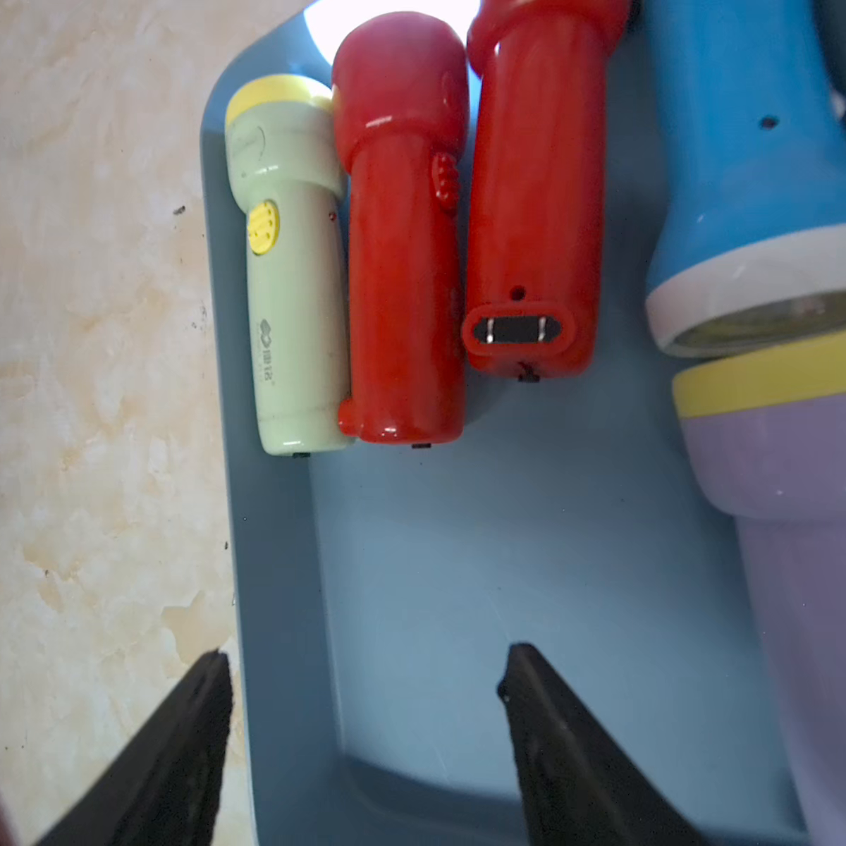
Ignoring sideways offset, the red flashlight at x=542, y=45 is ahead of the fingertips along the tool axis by 9.8 cm.
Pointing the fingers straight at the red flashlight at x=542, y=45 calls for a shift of 4.7 cm right and 11.3 cm up.
